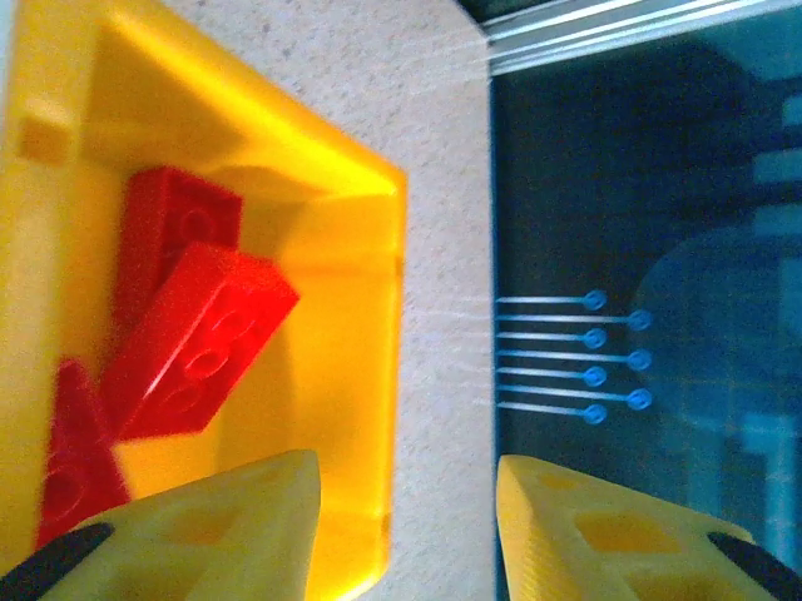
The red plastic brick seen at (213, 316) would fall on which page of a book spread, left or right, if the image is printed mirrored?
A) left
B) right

B

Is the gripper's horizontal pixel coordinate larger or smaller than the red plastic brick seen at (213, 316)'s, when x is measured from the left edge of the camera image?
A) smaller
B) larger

B

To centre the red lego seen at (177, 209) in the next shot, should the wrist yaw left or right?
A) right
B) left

B

